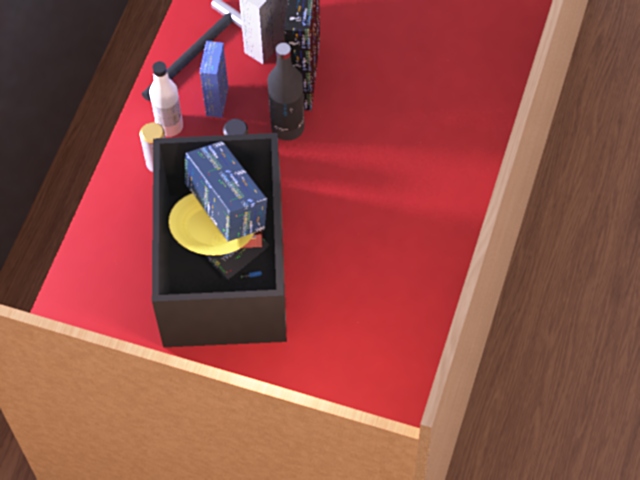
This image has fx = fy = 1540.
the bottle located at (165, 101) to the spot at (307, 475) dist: 0.89 metres
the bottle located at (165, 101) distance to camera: 3.36 metres
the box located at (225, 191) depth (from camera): 3.11 metres
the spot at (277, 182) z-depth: 3.17 metres
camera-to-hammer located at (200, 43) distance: 3.57 metres
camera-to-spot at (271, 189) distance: 3.40 metres
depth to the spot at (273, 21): 3.49 metres
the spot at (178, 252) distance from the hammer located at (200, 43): 0.54 metres
